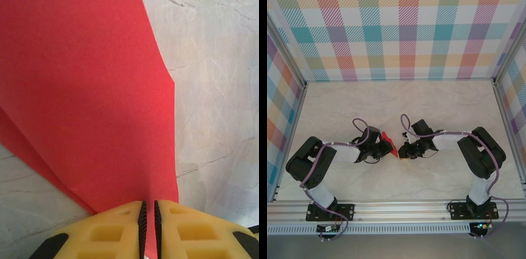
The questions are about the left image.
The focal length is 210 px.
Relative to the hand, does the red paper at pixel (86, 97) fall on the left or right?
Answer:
Left.
